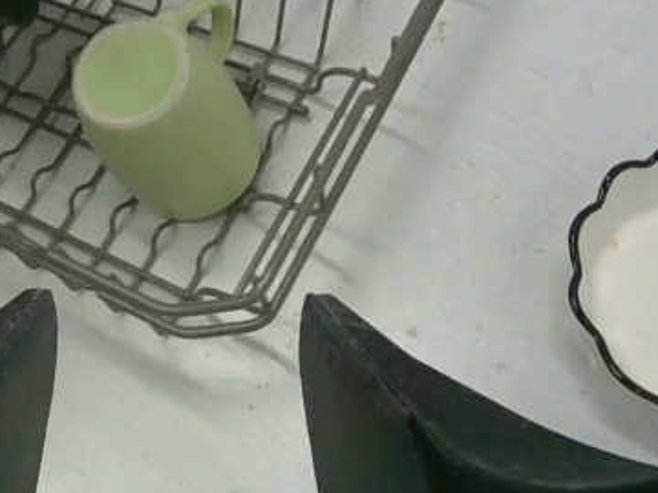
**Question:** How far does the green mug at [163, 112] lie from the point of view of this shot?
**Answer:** 0.346 meters

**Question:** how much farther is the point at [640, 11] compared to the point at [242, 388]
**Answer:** 0.071 meters

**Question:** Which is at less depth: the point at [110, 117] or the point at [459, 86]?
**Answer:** the point at [110, 117]

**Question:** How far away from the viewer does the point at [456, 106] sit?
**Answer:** 0.462 meters

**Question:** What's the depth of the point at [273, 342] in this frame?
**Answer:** 0.416 meters

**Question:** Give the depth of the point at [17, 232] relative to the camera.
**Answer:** 0.431 meters

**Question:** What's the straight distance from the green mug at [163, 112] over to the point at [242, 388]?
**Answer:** 0.149 meters

